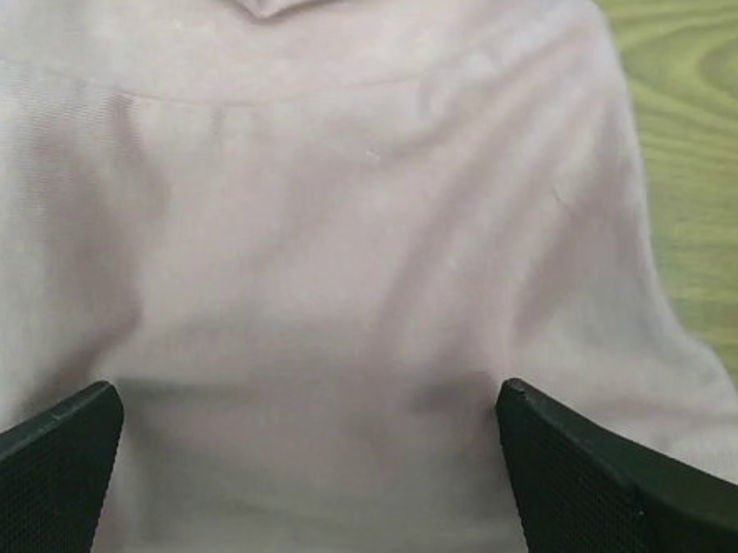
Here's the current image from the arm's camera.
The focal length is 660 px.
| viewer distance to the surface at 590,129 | 16.4 cm. |
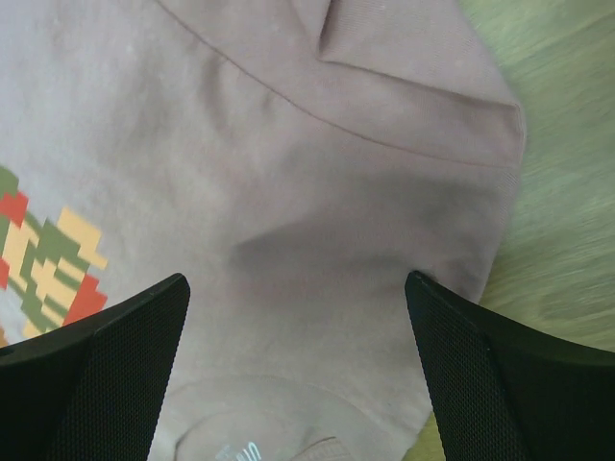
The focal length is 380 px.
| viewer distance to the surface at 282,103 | 14.1 cm. |
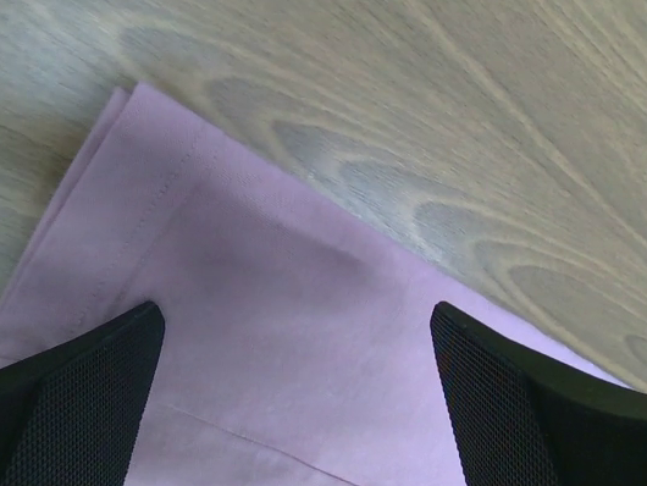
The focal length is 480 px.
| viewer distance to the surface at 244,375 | 16.8 cm. |
